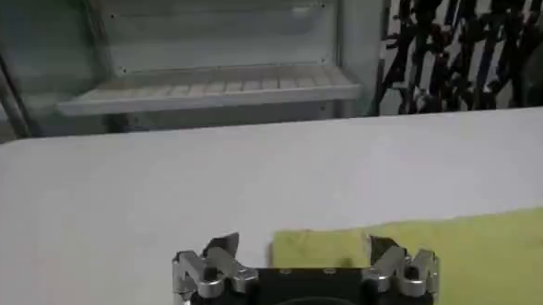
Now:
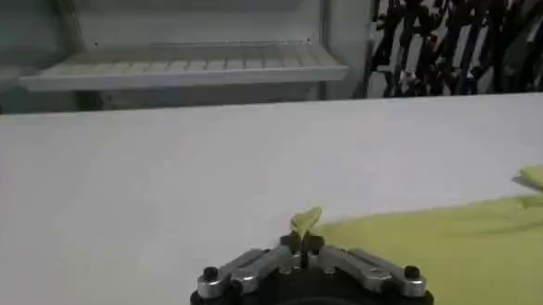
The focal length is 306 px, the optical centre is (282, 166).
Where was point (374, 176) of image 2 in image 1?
[376, 190]
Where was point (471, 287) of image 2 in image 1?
[461, 295]
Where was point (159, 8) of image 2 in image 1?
[182, 36]
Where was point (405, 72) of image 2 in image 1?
[419, 88]
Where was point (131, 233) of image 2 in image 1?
[149, 242]
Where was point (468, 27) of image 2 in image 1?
[483, 42]
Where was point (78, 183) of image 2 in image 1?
[105, 198]
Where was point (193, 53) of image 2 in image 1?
[212, 77]
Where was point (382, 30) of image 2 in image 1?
[395, 49]
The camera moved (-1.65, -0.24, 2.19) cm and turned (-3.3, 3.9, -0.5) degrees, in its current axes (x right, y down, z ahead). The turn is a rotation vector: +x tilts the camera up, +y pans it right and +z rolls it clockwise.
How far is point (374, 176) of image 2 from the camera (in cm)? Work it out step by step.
In image 1: (376, 190)
Lens distortion: small
Corrected for the turn = (376, 190) rotated by (3.3, -3.9, 0.5) degrees = (353, 173)
Disparity in x = 353 − 374 = -21 px
Pixels from centre = 353 − 282 = 71 px
Depth = (focal length × move right − pixels from centre × move ahead) / disparity = (306 × (-1.65) − 71 × 2.19) / (-21) = (-504.9 − 155.49) / (-21) = -660.39 / (-21) = 31.4 cm
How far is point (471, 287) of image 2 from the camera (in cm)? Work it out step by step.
In image 1: (461, 295)
Lens distortion: small
Corrected for the turn = (461, 295) rotated by (3.3, -3.9, 0.5) degrees = (430, 272)
Disparity in x = 430 − 471 = -41 px
Pixels from centre = 430 − 282 = 148 px
Depth = (focal length × move right − pixels from centre × move ahead) / disparity = (306 × (-1.65) − 148 × 2.19) / (-41) = (-504.9 − 324.12) / (-41) = -829.02 / (-41) = 20.2 cm
